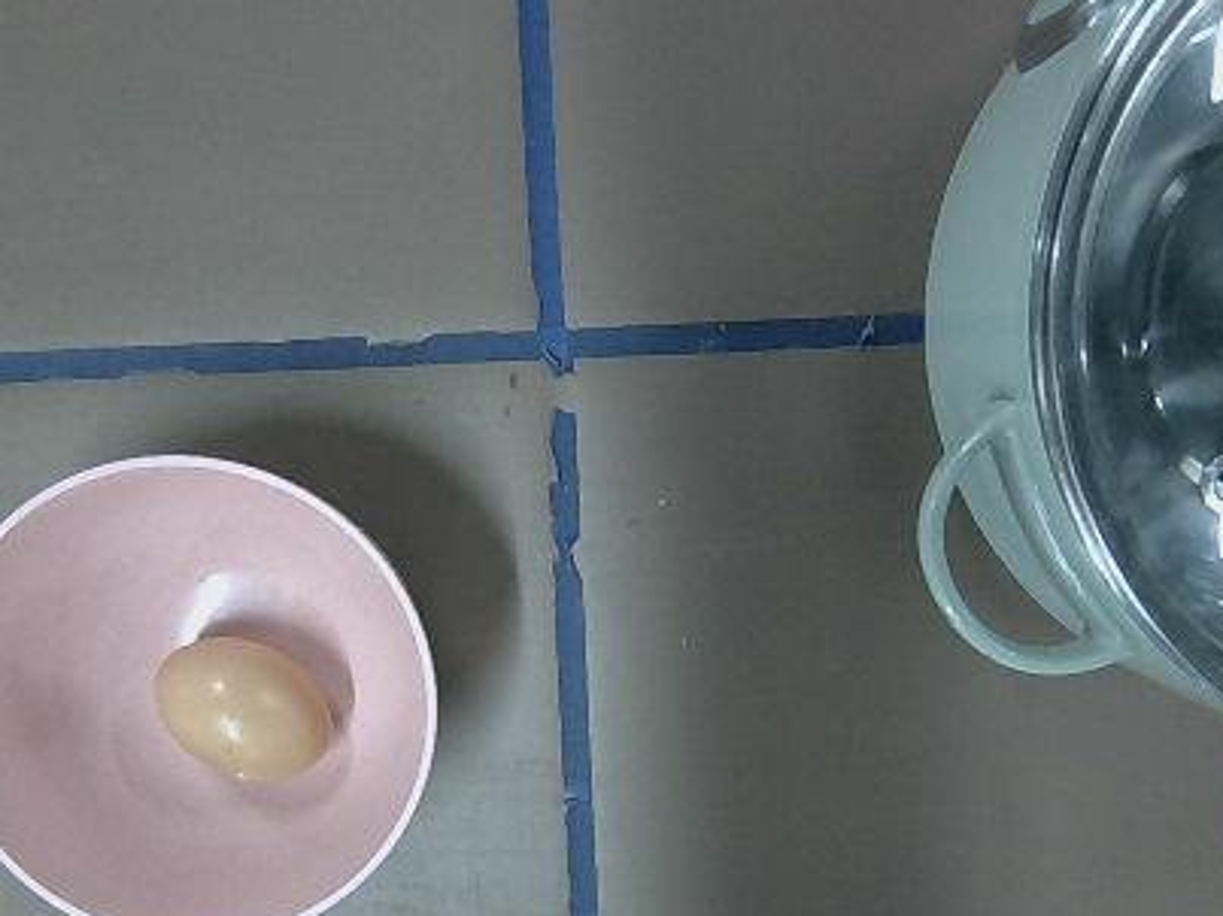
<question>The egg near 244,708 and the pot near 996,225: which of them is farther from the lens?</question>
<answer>The egg sits farther back.</answer>
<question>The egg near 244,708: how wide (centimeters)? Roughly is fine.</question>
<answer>Looks like 6 cm.</answer>
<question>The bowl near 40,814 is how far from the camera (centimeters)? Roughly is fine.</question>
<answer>Its depth is about 44 cm.</answer>
